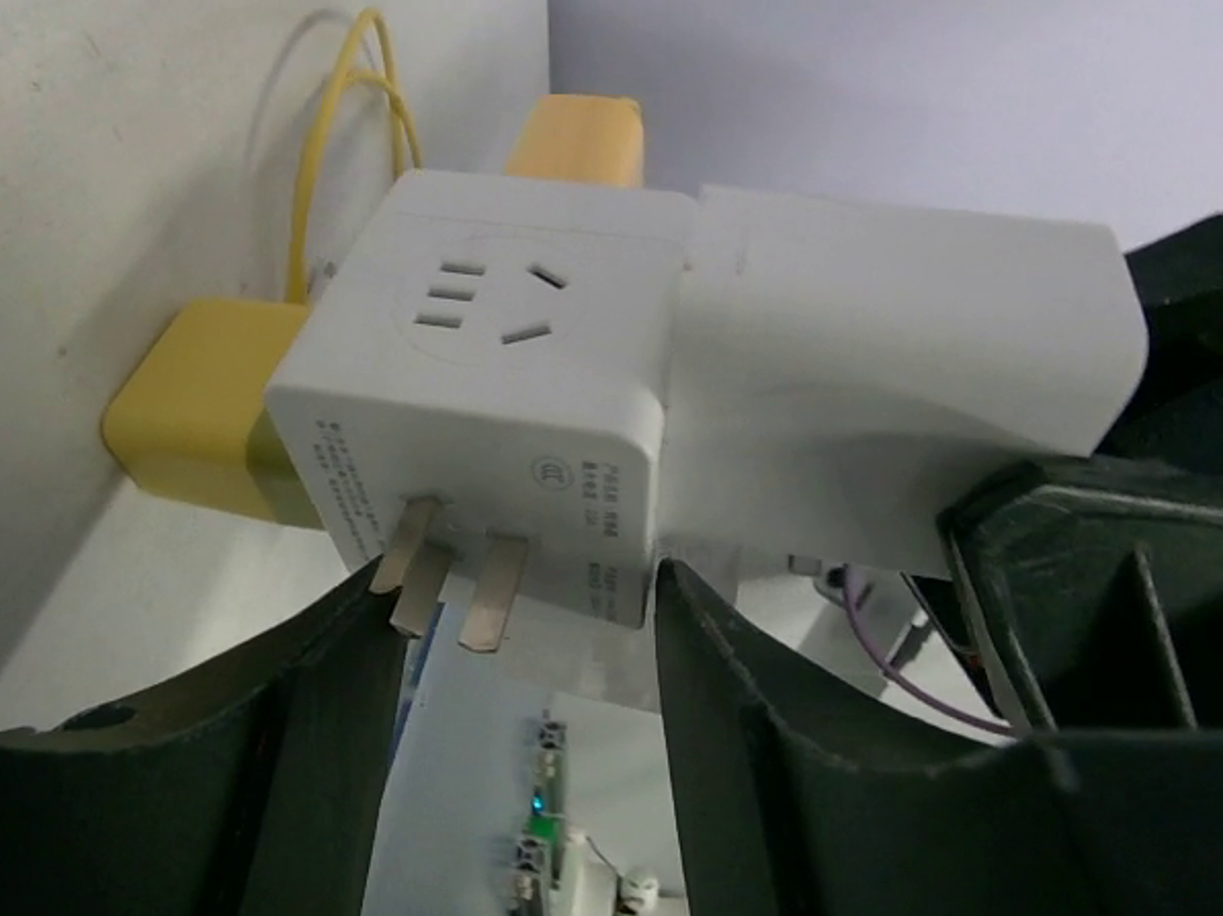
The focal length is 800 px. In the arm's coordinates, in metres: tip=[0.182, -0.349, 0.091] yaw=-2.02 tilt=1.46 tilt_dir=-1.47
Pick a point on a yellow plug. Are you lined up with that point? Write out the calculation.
Yellow plug: pixel (187, 429)
Where the gripper would land if lowered straight down: (532, 571)
Gap right in the image: about -0.003 m
Gap up in the image: about 0.025 m
Image right, in the arm's axes = (cos(yaw), sin(yaw)) = (cos(-2.02), sin(-2.02)) = (-0.434, -0.901)
Image up, in the arm's axes = (-sin(yaw), cos(yaw)) = (0.901, -0.434)
Move = gap right * image right + gap up * image up = -0.003 * (-0.434, -0.901) + 0.025 * (0.901, -0.434) = (0.024, -0.008) m
Target = tip + move = (0.182, -0.349) + (0.024, -0.008) = (0.206, -0.357) m
Distance to move = sqrt(0.024^2 + (-0.008)^2) = 0.025 m
Lined up (within 0.02 m)? 0.025 >= 0.02, so no
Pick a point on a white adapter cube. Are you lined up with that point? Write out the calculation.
White adapter cube: pixel (474, 367)
Where the gripper would land if lowered straight down: (532, 571)
Gap right in the image: about -0.024 m
Gap up in the image: about 0.043 m
Image right, in the arm's axes = (cos(yaw), sin(yaw)) = (cos(-2.02), sin(-2.02)) = (-0.434, -0.901)
Image up, in the arm's axes = (-sin(yaw), cos(yaw)) = (0.901, -0.434)
Move = gap right * image right + gap up * image up = -0.024 * (-0.434, -0.901) + 0.043 * (0.901, -0.434) = (0.049, 0.003) m
Target = tip + move = (0.182, -0.349) + (0.049, 0.003) = (0.231, -0.346) m
Distance to move = sqrt(0.049^2 + 0.003^2) = 0.049 m
Lined up (within 0.02 m)? 0.049 >= 0.02, so no
